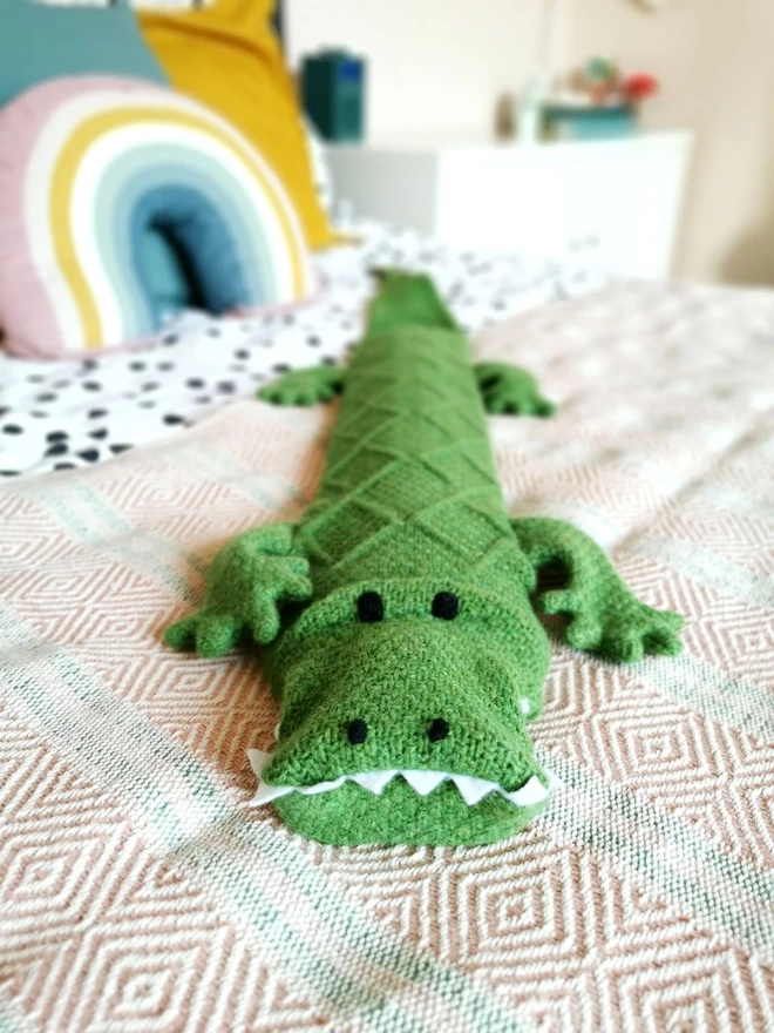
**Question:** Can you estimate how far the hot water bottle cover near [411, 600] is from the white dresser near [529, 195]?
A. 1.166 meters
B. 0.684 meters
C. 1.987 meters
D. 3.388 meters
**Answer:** C

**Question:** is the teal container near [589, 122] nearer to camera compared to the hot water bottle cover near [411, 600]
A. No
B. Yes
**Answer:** A

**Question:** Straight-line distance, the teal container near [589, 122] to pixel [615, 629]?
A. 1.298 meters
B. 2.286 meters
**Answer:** B

